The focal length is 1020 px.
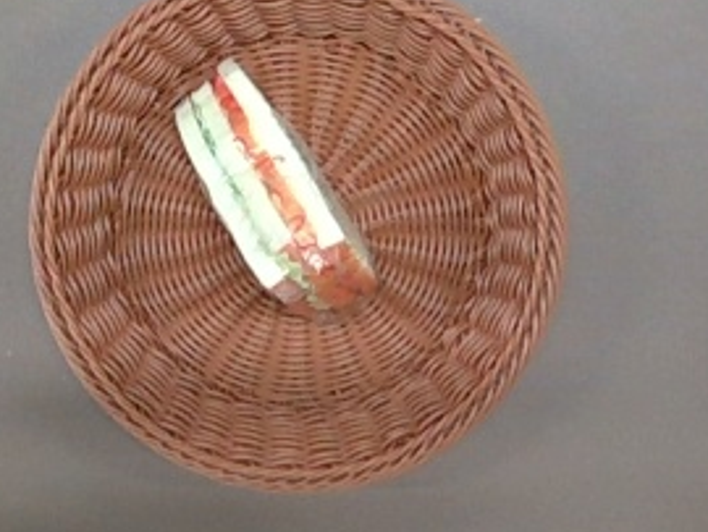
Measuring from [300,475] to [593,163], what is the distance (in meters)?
0.254

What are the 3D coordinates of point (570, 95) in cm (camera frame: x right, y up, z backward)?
(12.7, 9.9, -61.4)

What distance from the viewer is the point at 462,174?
0.601m

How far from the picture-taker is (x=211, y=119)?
0.553 metres

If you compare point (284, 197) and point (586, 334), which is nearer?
point (284, 197)

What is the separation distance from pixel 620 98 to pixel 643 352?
155 mm

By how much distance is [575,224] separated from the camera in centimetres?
62.2

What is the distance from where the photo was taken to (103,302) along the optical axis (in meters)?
0.587

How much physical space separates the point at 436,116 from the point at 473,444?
20.3cm

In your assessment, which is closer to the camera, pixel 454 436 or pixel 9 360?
pixel 454 436

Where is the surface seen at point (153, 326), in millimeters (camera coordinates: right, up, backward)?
(-120, -36, -603)

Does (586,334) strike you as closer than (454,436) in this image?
No

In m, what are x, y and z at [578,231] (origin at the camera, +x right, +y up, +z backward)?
(0.135, 0.020, -0.623)

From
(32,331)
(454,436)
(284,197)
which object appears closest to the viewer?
(284,197)

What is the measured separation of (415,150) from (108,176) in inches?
6.98

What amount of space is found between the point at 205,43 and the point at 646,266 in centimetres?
29.3

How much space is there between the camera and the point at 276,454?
588mm

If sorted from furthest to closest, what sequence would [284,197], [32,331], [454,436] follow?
[32,331] > [454,436] > [284,197]

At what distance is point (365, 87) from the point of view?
23.36 inches

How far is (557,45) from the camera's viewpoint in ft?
2.003

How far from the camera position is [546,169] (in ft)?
1.831

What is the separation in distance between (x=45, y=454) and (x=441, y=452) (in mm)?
247

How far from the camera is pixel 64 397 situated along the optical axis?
0.619 metres
